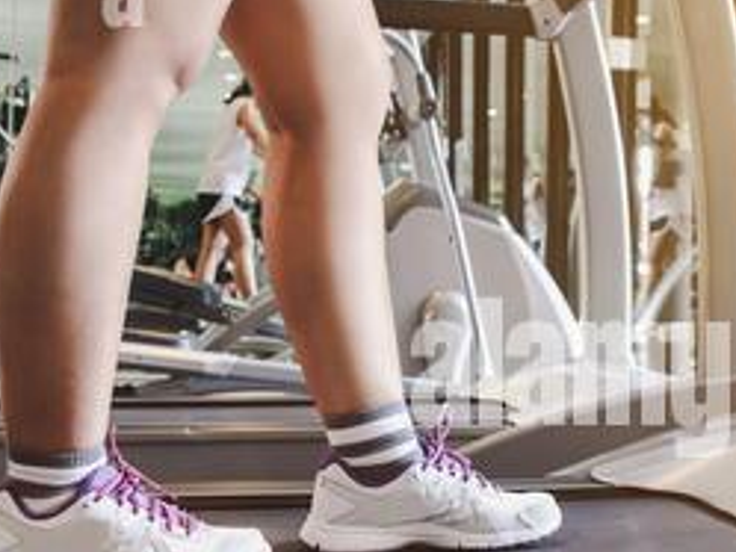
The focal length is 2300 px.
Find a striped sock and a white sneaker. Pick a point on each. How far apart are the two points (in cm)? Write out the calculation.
Striped sock: pixel (51, 473), depth ~ 199.9 cm
White sneaker: pixel (110, 544), depth ~ 200.6 cm
Difference across the image ~ 8.0 cm
Depth difference = 200.6 - 199.9 = 0.7 cm
Straight-line distance = sqrt(difference across the image**2 + depth difference**2) = sqrt(8.0**2 + 0.7**2) = 8.0 cm
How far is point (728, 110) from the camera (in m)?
2.968
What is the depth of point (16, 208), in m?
1.963
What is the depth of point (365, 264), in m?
2.154
